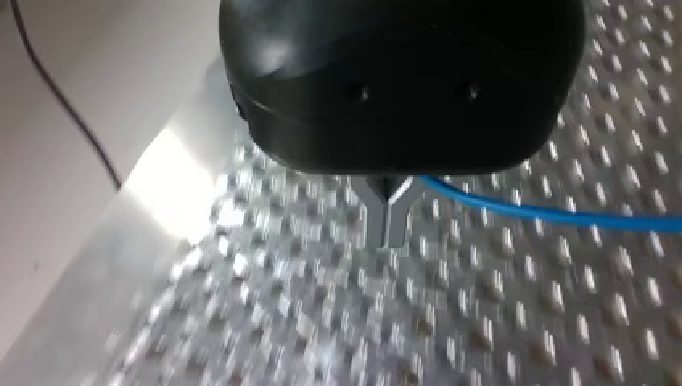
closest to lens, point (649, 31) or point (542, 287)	Point (542, 287)
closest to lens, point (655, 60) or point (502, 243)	Point (502, 243)
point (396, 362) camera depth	6.8 inches
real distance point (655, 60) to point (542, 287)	5.0 inches
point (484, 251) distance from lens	7.4 inches
